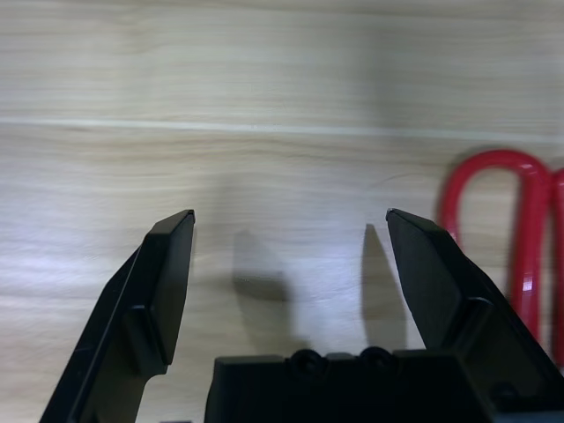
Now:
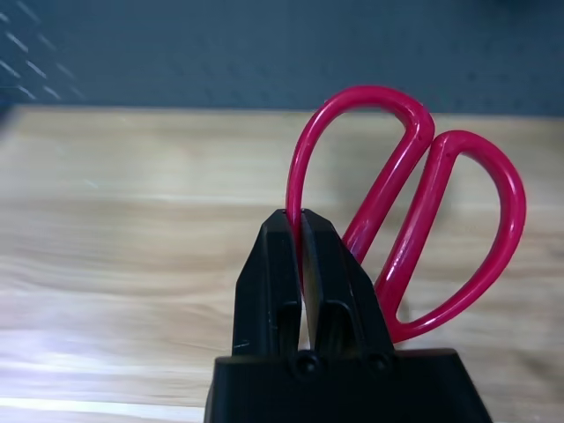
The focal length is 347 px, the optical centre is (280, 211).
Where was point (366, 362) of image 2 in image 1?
on the gripper
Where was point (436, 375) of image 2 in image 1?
on the gripper
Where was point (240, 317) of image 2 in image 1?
on the gripper
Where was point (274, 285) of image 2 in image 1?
on the gripper
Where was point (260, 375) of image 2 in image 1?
on the gripper
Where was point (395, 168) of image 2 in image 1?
moved
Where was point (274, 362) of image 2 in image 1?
on the gripper
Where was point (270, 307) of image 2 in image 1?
on the gripper
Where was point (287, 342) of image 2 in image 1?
on the gripper
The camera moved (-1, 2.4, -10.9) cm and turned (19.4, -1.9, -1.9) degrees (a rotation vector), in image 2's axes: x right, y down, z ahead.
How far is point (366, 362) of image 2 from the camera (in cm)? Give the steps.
Match in image 1: it moves with the camera, so can't triangulate
Estimated depth: about 6.3 cm
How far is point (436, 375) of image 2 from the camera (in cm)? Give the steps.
Match in image 1: it moves with the camera, so can't triangulate
Estimated depth: about 6.1 cm
